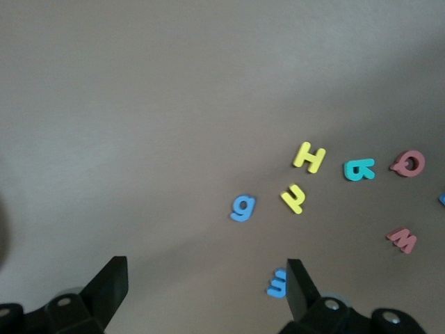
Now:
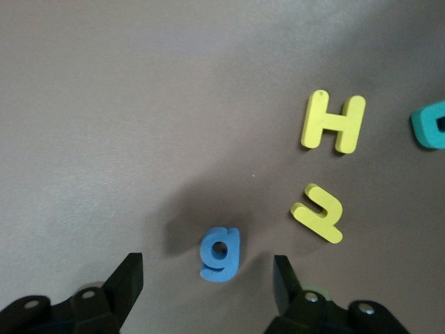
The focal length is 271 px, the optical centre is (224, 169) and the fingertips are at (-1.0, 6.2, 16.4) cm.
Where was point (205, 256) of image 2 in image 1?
[235, 207]
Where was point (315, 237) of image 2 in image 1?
[289, 209]
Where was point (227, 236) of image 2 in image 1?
[248, 199]
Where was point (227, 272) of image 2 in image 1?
[244, 216]
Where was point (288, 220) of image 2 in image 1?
[278, 198]
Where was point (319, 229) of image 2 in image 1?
[291, 205]
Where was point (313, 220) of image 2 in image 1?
[290, 200]
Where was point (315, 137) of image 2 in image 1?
[300, 162]
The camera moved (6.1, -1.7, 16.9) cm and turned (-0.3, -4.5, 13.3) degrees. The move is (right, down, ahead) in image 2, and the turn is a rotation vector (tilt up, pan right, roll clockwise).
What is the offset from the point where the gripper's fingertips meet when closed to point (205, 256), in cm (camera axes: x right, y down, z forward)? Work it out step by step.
Match in image 1: (235, 207)
Lens distortion: small
With the camera's turn undone = (235, 207) rotated by (0.3, 4.5, -13.3) degrees = (265, 200)
Parallax in x = 265 - 205 = 60 px
Pixels from centre = 265 - 224 = 41 px
Depth = (focal length × move right - pixels from centre × move ahead) / parallax = (271 × 6.1 - 41 × 16.9) / 60 = (1653.1 - 692.9) / 60 = 960.2 / 60 = 16.0 cm
Right of the camera = (x - centre x) × depth / focal length = (205 - 224) × 16.0 / 271 = -1.1 cm
Down from the camera = (y - centre y) × depth / focal length = (256 - 169) × 16.0 / 271 = 5.1 cm
From the fingertips = (right, down, depth) - fingertips = (-1.1, 5.1, 16.0) - (-1.0, 6.2, 16.4) = (-0.1, -1.1, -0.4) cm
Between the fingers? maybe
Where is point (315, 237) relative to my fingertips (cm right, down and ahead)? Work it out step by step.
Match in image 1: (289, 209)
Lens distortion: small
With the camera's turn undone = (289, 209) rotated by (0.3, 4.5, -13.3) degrees = (319, 190)
Parallax in y = 190 - 237 = -47 px
Pixels from centre = 190 - 169 = 21 px
Depth = (focal length × move down - pixels from centre × move ahead) / parallax = (271 × (-1.7) - 21 × 16.9) / (-47) = (-460.7 - 354.9) / (-47) = -815.6 / (-47) = 17.4 cm
Right of the camera = (x - centre x) × depth / focal length = (315 - 224) × 17.4 / 271 = 5.8 cm
Down from the camera = (y - centre y) × depth / focal length = (237 - 169) × 17.4 / 271 = 4.4 cm
From the fingertips = (right, down, depth) - fingertips = (5.8, 4.4, 17.4) - (-1.0, 6.2, 16.4) = (6.8, -1.8, 1.0) cm
Between the fingers? no
